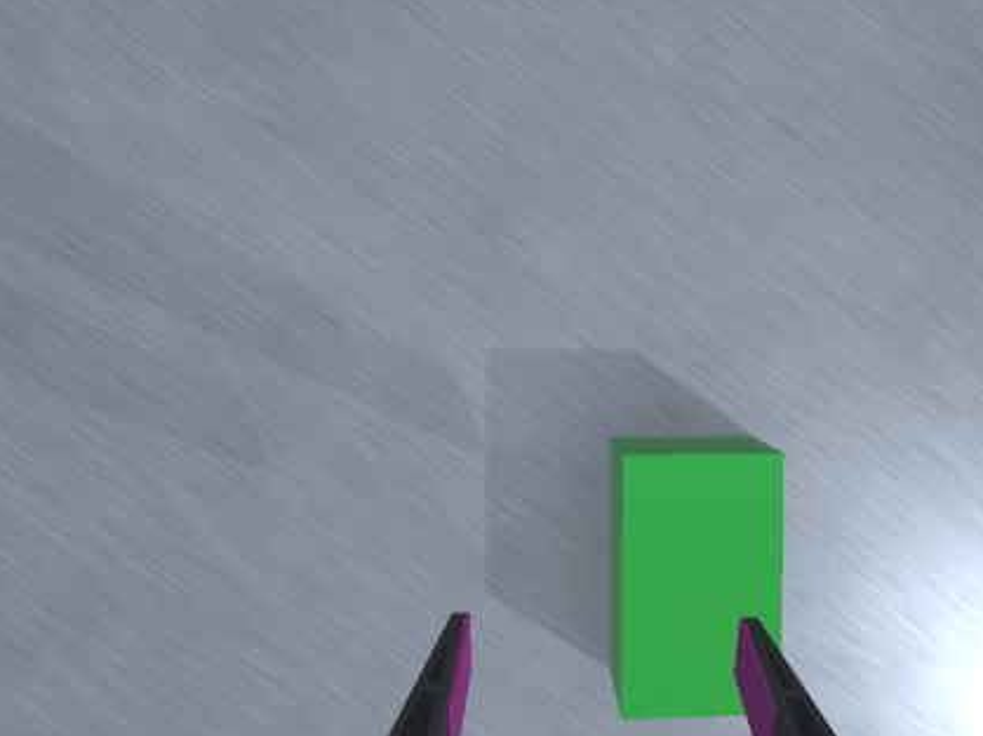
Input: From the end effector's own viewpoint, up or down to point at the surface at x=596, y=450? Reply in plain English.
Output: I'd say up.
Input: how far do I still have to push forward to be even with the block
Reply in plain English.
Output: 2.2 centimetres forward.
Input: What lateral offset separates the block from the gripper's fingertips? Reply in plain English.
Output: That's 2.4 centimetres right.
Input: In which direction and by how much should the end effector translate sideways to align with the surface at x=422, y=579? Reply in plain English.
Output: 5.1 centimetres left, more or less.
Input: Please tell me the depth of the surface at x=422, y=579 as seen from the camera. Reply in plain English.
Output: The depth is 19.5 centimetres.
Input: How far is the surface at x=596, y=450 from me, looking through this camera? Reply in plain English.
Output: I'd estimate 19.7 centimetres.
